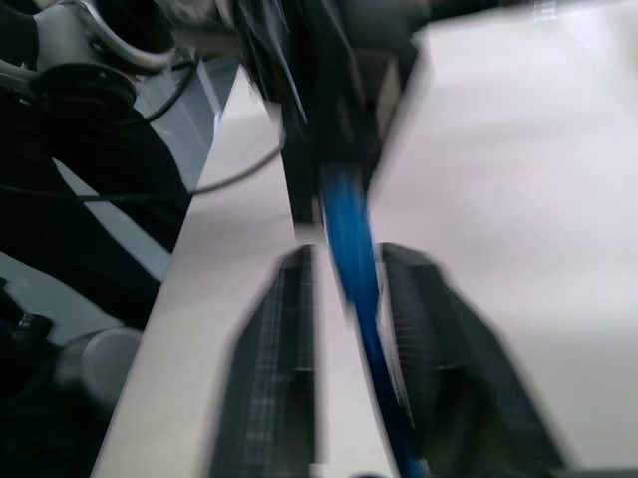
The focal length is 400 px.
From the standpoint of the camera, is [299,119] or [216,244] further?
[216,244]

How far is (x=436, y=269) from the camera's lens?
83 mm

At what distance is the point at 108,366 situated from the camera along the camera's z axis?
15.36 inches

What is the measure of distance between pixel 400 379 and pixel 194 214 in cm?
29.9

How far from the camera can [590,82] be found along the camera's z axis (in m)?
0.366

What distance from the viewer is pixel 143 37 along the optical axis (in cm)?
25.4

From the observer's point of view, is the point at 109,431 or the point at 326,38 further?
the point at 109,431

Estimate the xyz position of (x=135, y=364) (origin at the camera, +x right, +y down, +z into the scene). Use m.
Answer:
(-0.116, 0.082, 0.255)

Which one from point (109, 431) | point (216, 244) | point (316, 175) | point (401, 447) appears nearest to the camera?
point (401, 447)

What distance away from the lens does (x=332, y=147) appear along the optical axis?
0.320 feet

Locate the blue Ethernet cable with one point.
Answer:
(350, 249)

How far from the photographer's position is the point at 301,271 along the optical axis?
7.9 cm

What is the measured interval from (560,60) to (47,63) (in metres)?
0.464

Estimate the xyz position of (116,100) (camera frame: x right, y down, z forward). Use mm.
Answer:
(-141, -100, 279)

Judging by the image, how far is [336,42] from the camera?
0.293 feet

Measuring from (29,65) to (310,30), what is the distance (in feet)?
0.841

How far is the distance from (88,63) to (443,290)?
11.11 inches

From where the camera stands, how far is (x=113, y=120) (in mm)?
298
